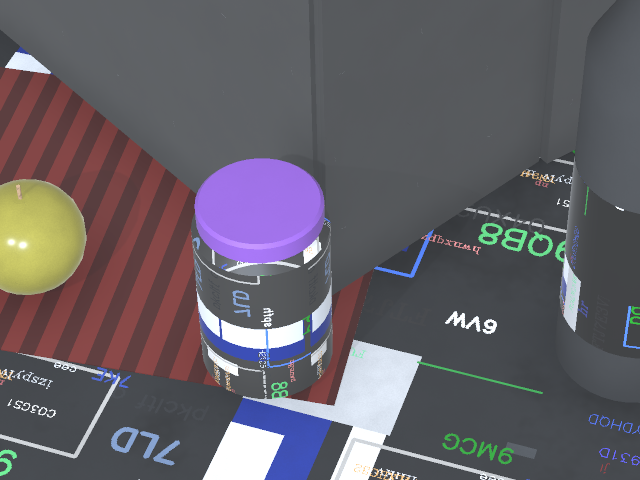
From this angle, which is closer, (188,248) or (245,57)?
(245,57)

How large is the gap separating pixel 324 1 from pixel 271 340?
0.20 m

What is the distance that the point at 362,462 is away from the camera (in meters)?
1.11

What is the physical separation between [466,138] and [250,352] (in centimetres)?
20.9

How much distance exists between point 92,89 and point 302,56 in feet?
0.93

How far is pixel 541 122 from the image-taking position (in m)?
1.25

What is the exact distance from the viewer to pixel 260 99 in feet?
3.70

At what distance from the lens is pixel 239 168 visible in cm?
108.8

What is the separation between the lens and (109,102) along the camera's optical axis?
1.30 meters

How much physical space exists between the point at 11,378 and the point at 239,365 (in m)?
0.14

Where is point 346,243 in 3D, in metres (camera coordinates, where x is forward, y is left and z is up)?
(1.175, -0.016, -0.002)

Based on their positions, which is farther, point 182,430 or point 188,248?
point 188,248

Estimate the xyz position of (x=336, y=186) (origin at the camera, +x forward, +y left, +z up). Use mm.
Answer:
(1134, -10, 32)

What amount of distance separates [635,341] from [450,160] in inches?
7.16

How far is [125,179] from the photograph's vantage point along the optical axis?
50.13 inches

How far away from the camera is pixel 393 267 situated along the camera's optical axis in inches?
47.78

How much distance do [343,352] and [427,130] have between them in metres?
0.14

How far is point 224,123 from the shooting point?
1.18 meters

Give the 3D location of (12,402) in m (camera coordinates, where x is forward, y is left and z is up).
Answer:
(1.142, 0.183, -0.097)

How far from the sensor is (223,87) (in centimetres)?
115.8
